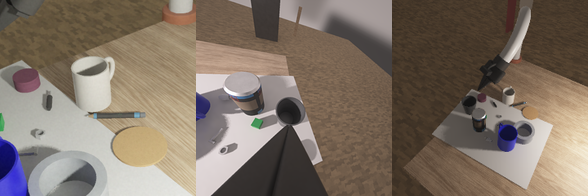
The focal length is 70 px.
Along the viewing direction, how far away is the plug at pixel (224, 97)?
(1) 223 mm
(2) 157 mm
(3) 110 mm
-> (1) 223 mm
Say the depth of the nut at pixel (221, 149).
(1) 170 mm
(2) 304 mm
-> (1) 170 mm
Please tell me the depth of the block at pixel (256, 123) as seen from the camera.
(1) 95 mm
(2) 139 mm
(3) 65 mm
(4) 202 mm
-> (4) 202 mm
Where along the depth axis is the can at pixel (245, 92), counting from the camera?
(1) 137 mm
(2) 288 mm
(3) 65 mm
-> (1) 137 mm
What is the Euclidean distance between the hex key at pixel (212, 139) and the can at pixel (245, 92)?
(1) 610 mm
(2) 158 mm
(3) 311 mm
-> (2) 158 mm
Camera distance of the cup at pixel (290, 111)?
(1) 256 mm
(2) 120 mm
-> (1) 256 mm
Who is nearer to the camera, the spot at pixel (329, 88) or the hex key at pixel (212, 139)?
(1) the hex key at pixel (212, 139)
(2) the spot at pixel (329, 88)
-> (1) the hex key at pixel (212, 139)
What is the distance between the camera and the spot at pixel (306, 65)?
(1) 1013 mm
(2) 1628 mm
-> (2) 1628 mm
